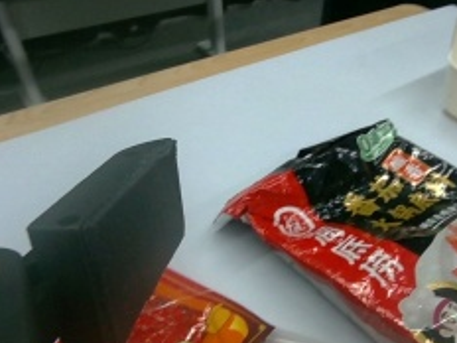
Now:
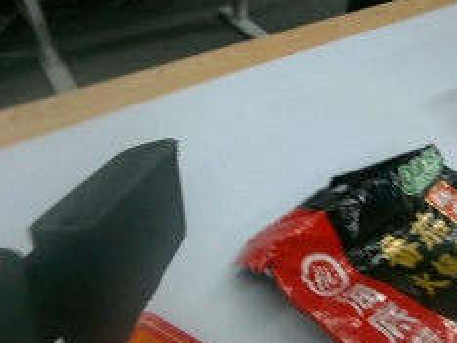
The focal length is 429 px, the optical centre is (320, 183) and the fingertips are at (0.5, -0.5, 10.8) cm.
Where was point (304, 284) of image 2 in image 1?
[276, 229]
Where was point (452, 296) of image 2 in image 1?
[402, 230]
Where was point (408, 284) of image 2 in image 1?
[367, 225]
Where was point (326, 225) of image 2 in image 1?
[294, 184]
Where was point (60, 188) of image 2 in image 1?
[55, 172]
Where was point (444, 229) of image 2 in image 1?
[398, 187]
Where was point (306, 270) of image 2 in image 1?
[278, 218]
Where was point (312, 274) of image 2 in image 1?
[283, 221]
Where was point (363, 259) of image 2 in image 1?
[327, 211]
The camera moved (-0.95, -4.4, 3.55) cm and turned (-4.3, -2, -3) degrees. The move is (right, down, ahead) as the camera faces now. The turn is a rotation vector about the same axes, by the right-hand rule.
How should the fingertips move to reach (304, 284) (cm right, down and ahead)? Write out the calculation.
Match in image 1: (276, 229)
Lens distortion: small
With the camera's turn undone = (276, 229) rotated by (4.3, 2, 3) degrees = (290, 195)
Parallax in y = 195 - 284 = -89 px
Pixels from centre = 195 - 183 = 12 px
Depth = (focal length * move down - pixels from centre * move ahead) / parallax = (429 * (-4.4) - 12 * 3.55) / (-89) = (-1887.6 - 42.6) / (-89) = -1930.2 / (-89) = 21.7 cm
Right of the camera = (x - centre x) * depth / focal length = (304 - 320) * 21.7 / 429 = -0.8 cm
Down from the camera = (y - centre y) * depth / focal length = (284 - 183) * 21.7 / 429 = 5.1 cm
Offset = (right, down, depth) - fingertips = (-0.8, 5.1, 21.7) - (0.5, -0.5, 10.8) = (-1.3, 5.6, 10.9) cm
Between the fingers? no
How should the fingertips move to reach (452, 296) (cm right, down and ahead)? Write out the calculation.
Match in image 1: (402, 230)
Lens distortion: small
With the camera's turn undone = (402, 230) rotated by (4.3, 2, 3) degrees = (415, 202)
Parallax in y = 202 - 296 = -94 px
Pixels from centre = 202 - 183 = 19 px
Depth = (focal length * move down - pixels from centre * move ahead) / parallax = (429 * (-4.4) - 19 * 3.55) / (-94) = (-1887.6 - 67.45) / (-94) = -1955.05 / (-94) = 20.8 cm
Right of the camera = (x - centre x) * depth / focal length = (452 - 320) * 20.8 / 429 = 6.4 cm
Down from the camera = (y - centre y) * depth / focal length = (296 - 183) * 20.8 / 429 = 5.5 cm
Offset = (right, down, depth) - fingertips = (6.4, 5.5, 20.8) - (0.5, -0.5, 10.8) = (5.9, 6.0, 10.0) cm
Between the fingers? no
